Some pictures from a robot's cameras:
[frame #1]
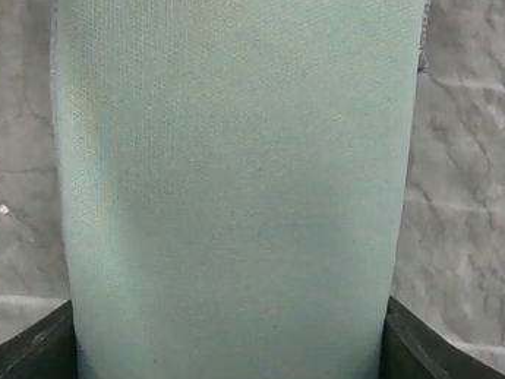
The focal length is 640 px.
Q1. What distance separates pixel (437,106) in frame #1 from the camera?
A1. Maybe 17.9 centimeters.

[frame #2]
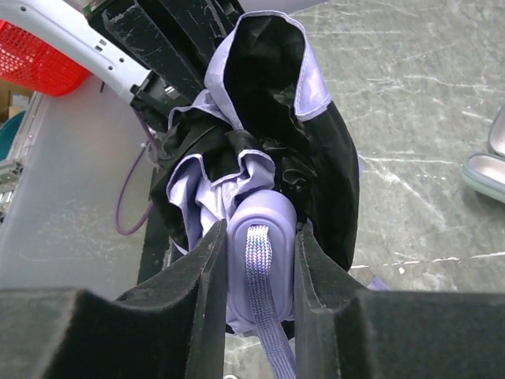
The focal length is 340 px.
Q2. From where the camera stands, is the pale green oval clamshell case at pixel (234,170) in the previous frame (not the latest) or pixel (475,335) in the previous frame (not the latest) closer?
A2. The closer one is the pale green oval clamshell case at pixel (234,170) in the previous frame (not the latest).

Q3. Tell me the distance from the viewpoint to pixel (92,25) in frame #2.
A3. Around 18.3 centimeters.

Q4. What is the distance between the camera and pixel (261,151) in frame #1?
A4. Depth: 10.5 centimeters.

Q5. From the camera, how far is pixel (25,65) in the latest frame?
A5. 75.7 centimeters or so.

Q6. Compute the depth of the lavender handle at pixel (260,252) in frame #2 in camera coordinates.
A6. Its depth is about 12.2 centimeters.

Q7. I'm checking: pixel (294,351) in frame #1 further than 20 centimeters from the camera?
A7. No

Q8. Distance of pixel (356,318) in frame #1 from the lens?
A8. It's about 11.6 centimeters away.

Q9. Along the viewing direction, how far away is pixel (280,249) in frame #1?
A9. Around 10.8 centimeters.

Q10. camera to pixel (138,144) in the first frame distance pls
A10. Its depth is about 10.5 centimeters.

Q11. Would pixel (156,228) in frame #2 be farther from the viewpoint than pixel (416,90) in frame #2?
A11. Yes

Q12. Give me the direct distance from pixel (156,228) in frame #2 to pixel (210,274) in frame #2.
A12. Around 49.4 centimeters, point to point.

